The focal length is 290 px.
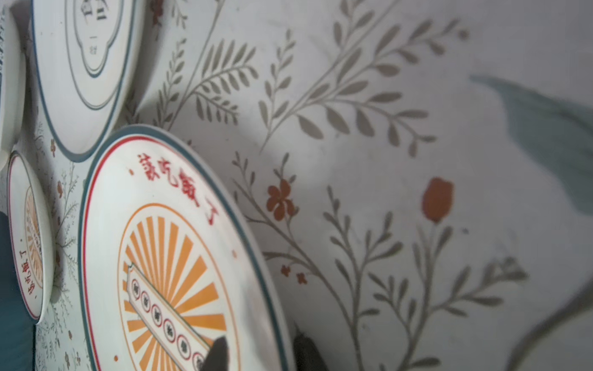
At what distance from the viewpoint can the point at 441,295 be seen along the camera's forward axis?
7.3 centimetres

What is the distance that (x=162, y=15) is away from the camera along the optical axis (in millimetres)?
134

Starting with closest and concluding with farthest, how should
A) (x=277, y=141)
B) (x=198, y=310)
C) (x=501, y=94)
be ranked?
(x=501, y=94) < (x=277, y=141) < (x=198, y=310)

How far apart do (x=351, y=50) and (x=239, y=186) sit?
0.193 feet

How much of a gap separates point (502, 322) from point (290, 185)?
62 mm

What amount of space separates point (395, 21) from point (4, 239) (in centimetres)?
54.8

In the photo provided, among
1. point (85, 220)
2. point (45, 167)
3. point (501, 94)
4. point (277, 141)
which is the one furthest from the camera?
point (45, 167)

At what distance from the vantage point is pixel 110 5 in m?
0.152

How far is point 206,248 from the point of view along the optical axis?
0.379 feet

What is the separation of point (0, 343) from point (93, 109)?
0.372 meters

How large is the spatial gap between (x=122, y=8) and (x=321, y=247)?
158 millimetres

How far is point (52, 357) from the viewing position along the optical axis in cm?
31.6

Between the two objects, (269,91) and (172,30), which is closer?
(269,91)

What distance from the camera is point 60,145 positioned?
182 mm

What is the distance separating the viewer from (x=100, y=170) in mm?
149

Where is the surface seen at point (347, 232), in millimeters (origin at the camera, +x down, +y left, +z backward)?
(13, -14, -86)

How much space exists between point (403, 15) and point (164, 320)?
15.6 centimetres

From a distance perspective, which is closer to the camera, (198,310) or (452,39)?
(452,39)

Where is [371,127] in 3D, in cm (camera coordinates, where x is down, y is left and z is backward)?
(-1.5, -2.0, -8.1)

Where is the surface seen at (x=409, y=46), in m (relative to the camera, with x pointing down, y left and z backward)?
(-0.032, -0.027, -0.074)

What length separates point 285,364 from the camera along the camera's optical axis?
0.077m

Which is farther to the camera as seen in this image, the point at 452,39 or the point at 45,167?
the point at 45,167

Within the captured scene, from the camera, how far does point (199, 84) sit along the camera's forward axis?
0.121 m
